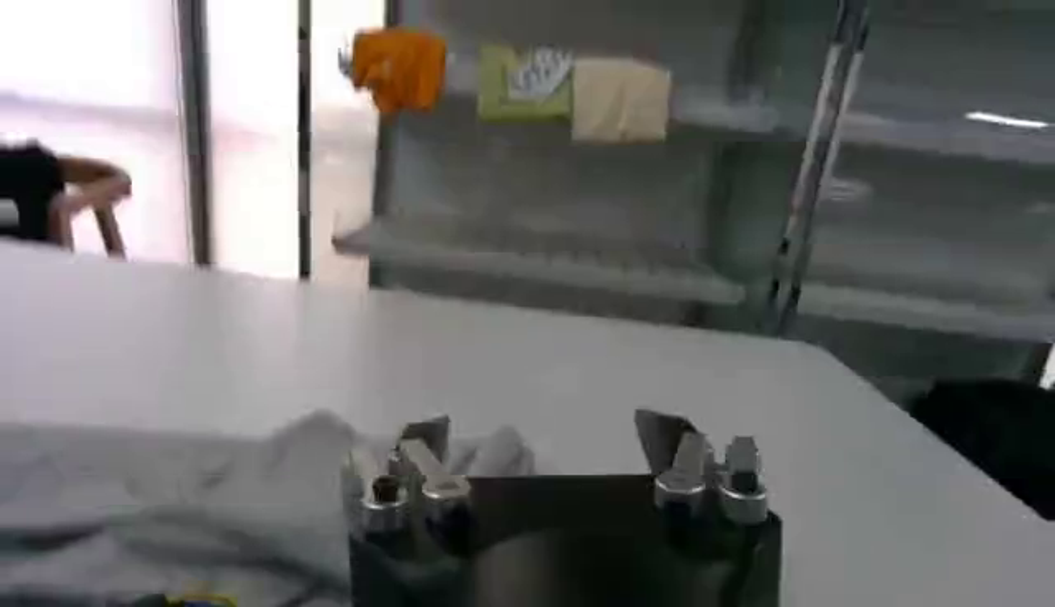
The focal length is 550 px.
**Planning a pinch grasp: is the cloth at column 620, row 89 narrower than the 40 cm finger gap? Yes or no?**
Yes

